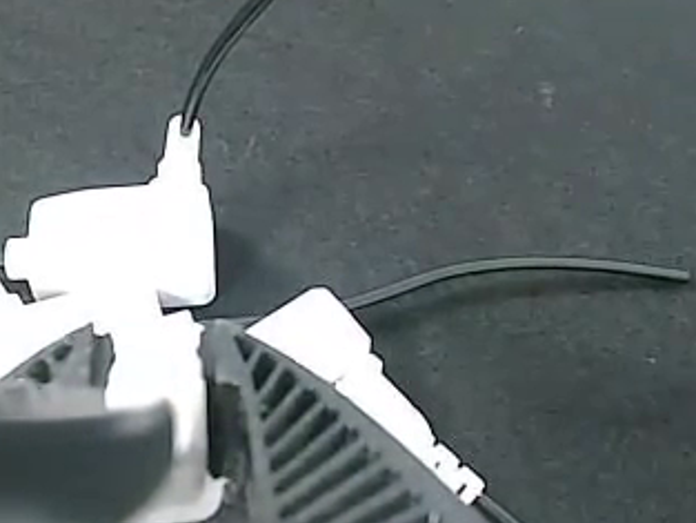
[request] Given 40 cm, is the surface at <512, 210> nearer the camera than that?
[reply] Yes.
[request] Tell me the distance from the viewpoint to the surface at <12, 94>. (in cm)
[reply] 31.0 cm.
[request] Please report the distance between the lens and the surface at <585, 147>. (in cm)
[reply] 29.5 cm.
